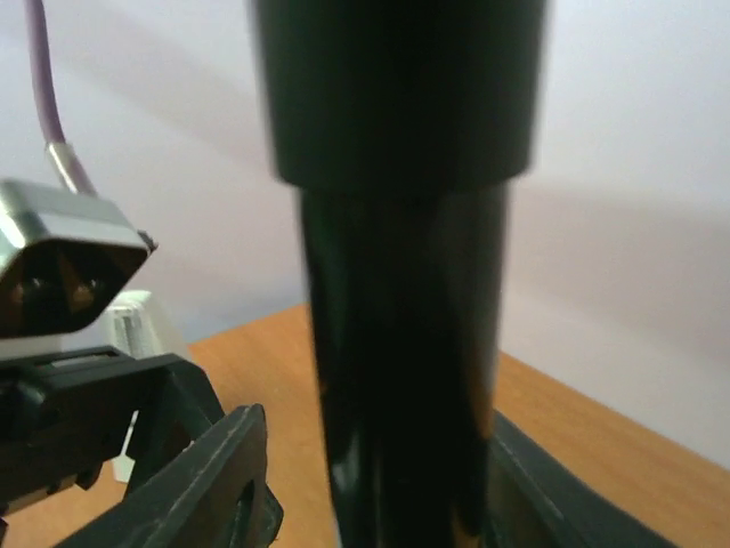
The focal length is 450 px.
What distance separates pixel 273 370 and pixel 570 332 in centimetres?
41.3

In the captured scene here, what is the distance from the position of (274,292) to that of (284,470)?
44.5 centimetres

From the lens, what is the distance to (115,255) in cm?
14.0

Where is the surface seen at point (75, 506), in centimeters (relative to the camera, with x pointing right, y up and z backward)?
(-29.5, -24.3, -45.8)

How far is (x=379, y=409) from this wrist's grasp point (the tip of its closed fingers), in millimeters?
24

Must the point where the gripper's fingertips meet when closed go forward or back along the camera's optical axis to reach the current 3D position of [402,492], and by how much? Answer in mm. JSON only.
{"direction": "back", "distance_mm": 18}

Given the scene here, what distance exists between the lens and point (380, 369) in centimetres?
7.2

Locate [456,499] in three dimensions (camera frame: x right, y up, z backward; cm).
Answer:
(1.7, -4.1, -8.0)

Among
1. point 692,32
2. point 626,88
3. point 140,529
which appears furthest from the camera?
point 626,88

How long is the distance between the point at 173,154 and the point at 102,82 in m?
0.133

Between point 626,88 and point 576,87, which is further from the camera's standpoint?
point 576,87

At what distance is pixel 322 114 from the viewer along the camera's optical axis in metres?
0.063

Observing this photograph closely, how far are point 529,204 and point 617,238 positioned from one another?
0.114 meters

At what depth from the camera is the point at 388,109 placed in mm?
60

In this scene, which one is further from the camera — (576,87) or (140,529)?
(576,87)

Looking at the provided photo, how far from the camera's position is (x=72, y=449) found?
0.164 m

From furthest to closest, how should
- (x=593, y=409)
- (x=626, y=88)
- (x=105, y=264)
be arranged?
(x=593, y=409)
(x=626, y=88)
(x=105, y=264)

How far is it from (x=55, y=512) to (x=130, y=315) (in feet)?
0.717

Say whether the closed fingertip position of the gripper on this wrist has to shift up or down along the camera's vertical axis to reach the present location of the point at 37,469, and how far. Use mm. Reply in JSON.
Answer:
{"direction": "down", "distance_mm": 36}

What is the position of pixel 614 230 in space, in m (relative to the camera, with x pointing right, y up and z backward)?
(0.276, 0.045, -0.486)

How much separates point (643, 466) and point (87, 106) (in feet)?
2.693

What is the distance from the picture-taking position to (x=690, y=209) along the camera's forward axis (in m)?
0.422

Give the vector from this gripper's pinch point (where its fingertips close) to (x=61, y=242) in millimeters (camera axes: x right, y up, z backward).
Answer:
(-83, 42, -27)

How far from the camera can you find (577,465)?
1.558 ft

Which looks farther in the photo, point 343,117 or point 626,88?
point 626,88

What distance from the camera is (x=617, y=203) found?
1.560 ft

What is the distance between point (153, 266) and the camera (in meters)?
0.737
